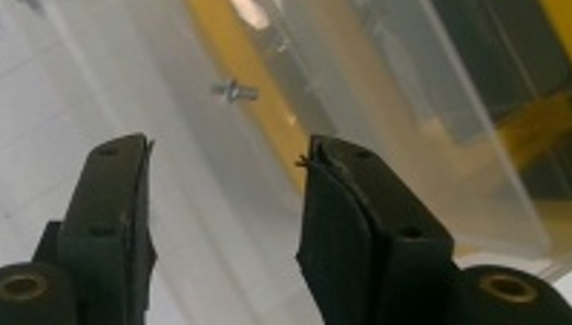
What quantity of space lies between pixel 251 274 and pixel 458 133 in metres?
0.193

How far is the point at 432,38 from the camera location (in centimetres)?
14.8

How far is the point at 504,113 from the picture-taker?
0.867 feet

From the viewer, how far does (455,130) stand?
0.534 feet

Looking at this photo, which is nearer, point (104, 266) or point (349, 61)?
point (104, 266)

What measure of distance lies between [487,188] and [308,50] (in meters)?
0.090

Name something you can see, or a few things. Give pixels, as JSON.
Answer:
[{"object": "pulled-out clear drawer", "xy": [372, 136]}]

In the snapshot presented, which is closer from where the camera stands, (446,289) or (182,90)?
(446,289)

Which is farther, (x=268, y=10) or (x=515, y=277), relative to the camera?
(x=268, y=10)

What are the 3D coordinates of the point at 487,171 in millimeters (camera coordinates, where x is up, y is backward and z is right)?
(-2, -158, 47)

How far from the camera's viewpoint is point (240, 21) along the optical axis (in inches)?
12.02

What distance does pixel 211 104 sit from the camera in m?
0.328

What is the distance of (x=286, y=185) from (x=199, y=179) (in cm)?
4.7

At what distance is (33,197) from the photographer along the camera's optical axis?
29.6cm

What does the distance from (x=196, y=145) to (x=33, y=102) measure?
0.284 ft

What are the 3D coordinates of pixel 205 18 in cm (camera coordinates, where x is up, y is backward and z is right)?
(7.0, -30.5, -4.0)

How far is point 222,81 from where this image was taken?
1.059 feet

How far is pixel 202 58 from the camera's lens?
0.327m
